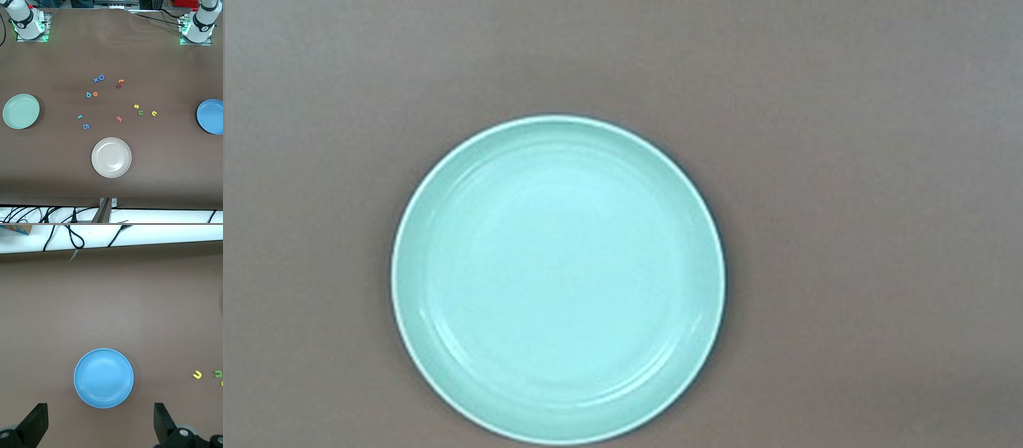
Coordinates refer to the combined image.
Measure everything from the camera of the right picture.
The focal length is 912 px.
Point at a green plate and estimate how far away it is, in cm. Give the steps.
Pixel: (559, 280)
Edge pixels: (390, 280), (726, 280)
Apparent size = 726 - 390 = 336 px
True size ≈ 20.1 cm
Depth = focal length * true size / apparent size = 912 * 20.1 / 336 = 54.6 cm
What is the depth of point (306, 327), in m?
0.570
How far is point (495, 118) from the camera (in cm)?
54.9
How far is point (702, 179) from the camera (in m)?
0.558
